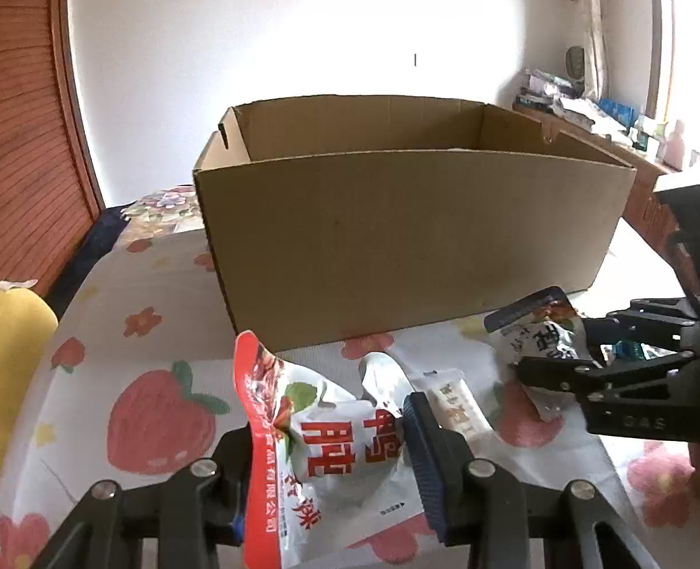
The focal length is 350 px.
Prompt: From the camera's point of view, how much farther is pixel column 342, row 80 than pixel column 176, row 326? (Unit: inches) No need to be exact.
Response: 55 inches.

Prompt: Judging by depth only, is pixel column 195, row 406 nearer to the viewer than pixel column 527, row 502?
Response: No.

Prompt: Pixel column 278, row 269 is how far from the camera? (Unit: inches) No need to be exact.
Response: 7 inches.

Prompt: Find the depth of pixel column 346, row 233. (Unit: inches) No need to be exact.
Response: 7 inches.

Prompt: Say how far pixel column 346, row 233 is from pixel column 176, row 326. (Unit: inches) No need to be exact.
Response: 6 inches.

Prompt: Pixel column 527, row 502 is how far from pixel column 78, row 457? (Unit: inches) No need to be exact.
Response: 9 inches.

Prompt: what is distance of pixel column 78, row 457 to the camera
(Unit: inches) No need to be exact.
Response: 5 inches.

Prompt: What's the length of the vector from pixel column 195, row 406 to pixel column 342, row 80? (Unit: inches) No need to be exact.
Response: 73 inches.

